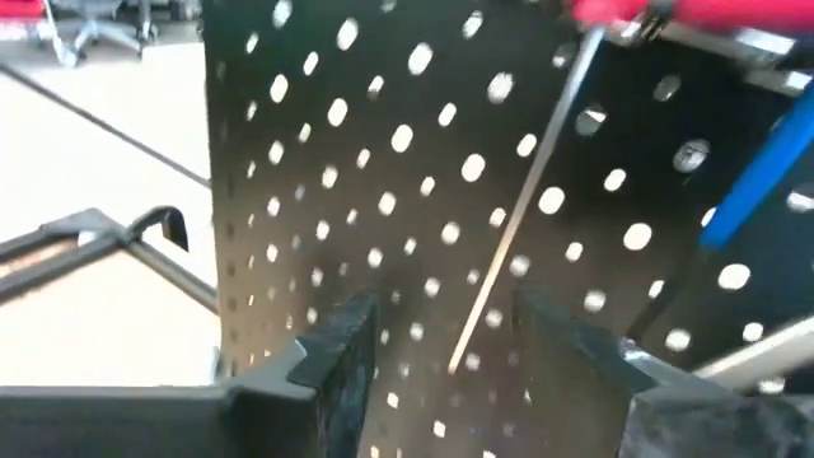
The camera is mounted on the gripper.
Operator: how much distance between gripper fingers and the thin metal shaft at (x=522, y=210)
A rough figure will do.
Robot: 0.04 meters.
